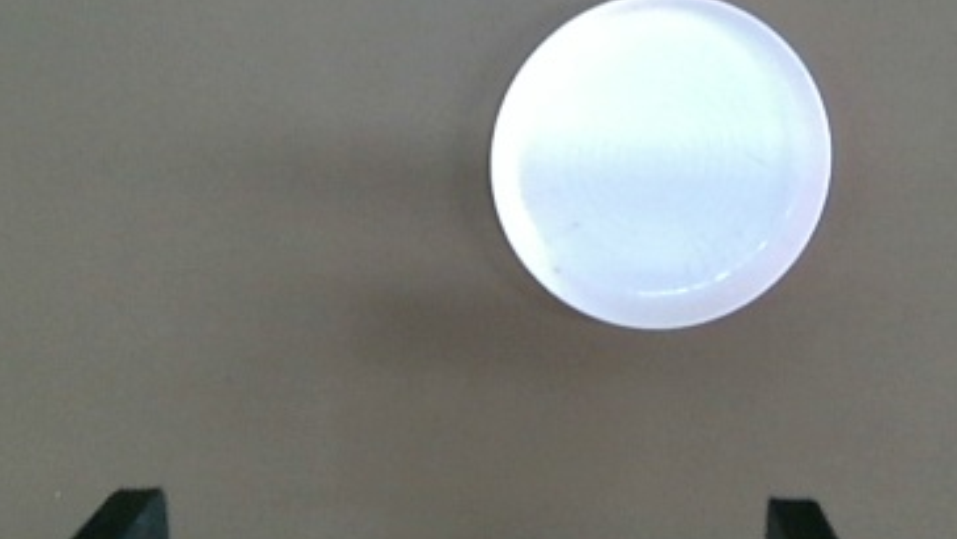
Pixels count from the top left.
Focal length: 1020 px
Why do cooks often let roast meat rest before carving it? Resting helps the meat hold on to its juices when it is cut.
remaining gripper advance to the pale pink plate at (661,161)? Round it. 41 centimeters more.
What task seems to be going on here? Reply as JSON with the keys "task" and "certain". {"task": "possibly moving towards the dish to pick it up or to put something in it", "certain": false}
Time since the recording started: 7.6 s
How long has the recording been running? 7.6 seconds
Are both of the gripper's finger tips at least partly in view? Yes, a dark tip shows at the bottom left and another at the bottom right.
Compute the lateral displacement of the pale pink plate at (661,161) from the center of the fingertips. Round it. From here, 8 centimeters right.
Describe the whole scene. A shiny, pale round dish sits on a plain brownish-grey surface, towards the upper right. Soft shadows fall on the surface around it. Two dark gripper tips poke in along the bottom edge.
